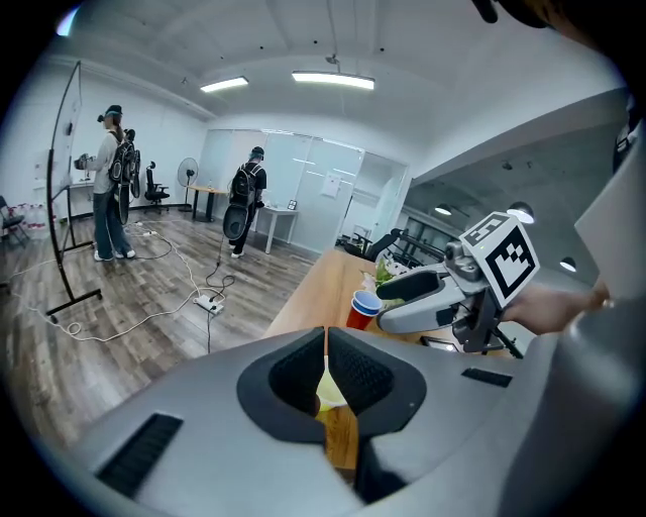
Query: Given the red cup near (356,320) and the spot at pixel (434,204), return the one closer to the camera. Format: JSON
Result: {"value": "red cup near (356,320)"}
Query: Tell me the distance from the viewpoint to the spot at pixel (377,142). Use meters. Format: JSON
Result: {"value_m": 2.6}
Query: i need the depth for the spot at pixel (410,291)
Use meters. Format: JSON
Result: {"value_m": 0.2}
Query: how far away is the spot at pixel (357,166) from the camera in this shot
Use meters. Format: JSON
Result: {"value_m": 2.9}
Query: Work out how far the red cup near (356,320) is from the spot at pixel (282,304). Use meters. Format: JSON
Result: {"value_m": 1.3}
